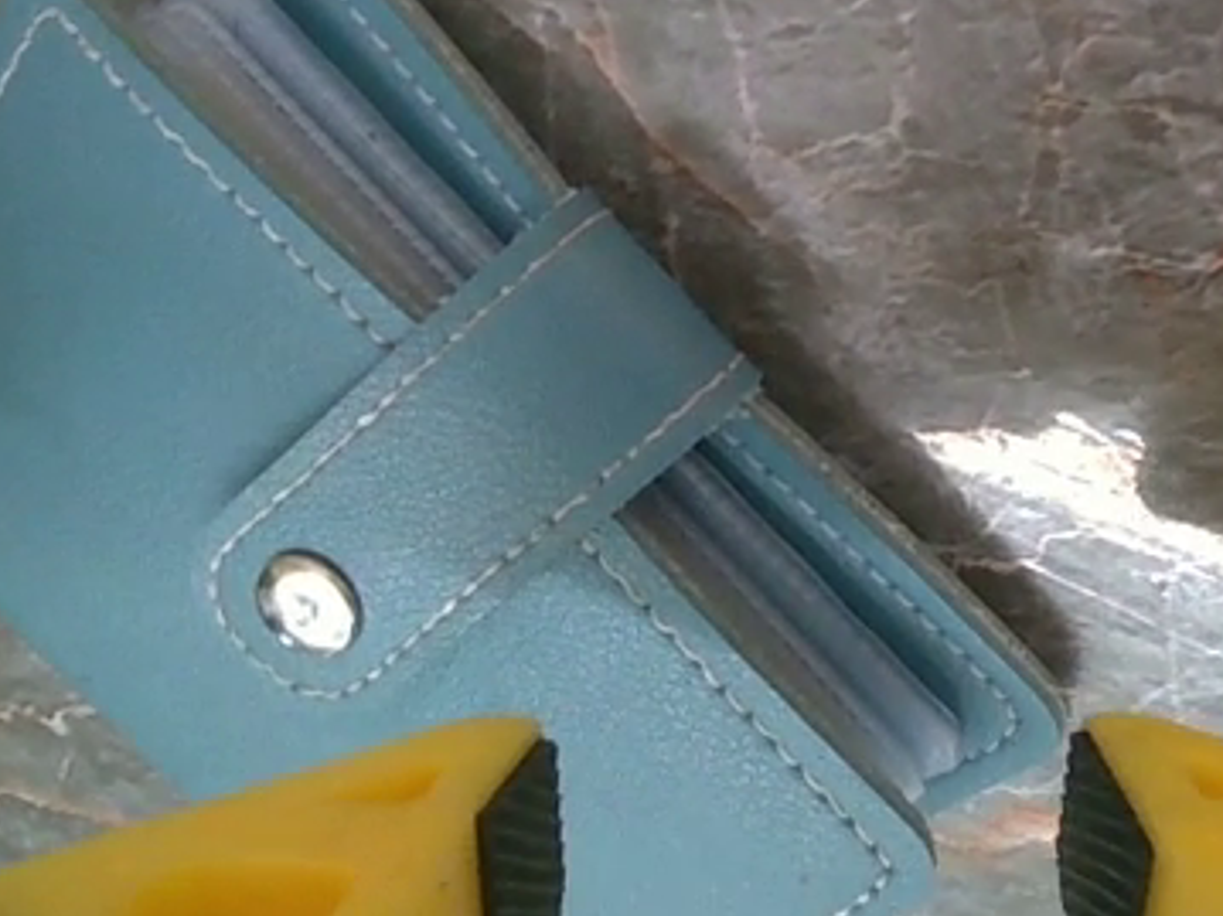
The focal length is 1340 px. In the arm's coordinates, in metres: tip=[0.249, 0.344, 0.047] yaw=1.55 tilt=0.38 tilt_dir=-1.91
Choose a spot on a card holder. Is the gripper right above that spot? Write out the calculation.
Card holder: at (103, 369)
Where the gripper would land: (909, 592)
Offset right in the image ≈ -0.068 m
Offset up in the image ≈ 0.018 m
Image right, in the arm's axes = (cos(yaw), sin(yaw)) = (cos(1.55), sin(1.55)) = (0.021, 1.000)
Image up, in the arm's axes = (-sin(yaw), cos(yaw)) = (-1.000, 0.021)
Move = offset right · image right + offset up · image up = -0.068 · (0.021, 1.000) + 0.018 · (-1.000, 0.021) = (-0.019, -0.068) m
Target = tip + move = (0.249, 0.344) + (-0.019, -0.068) = (0.230, 0.276) m
Distance to move = √((-0.019)² + (-0.068)²) = 0.071 m
Lined up (within 0.02 m)? 0.071 ≥ 0.02, so no
